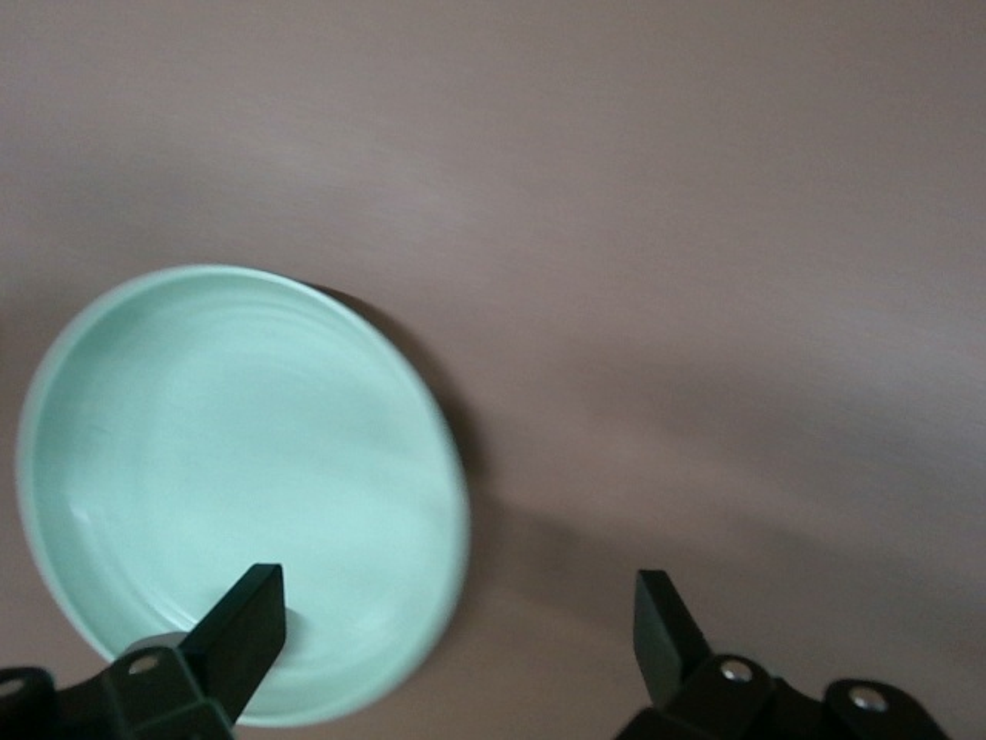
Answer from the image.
the pale mint-green plate at (221,423) fingertip range = 6.1 inches
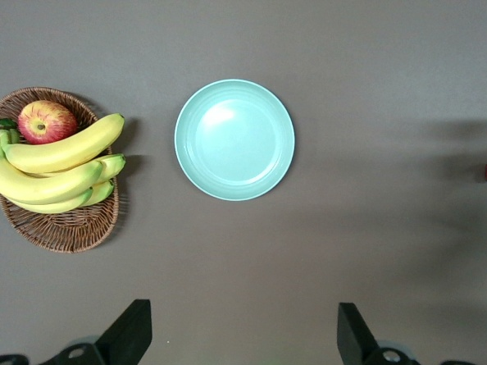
the plate at (234,129) fingertip range = 16.5 inches
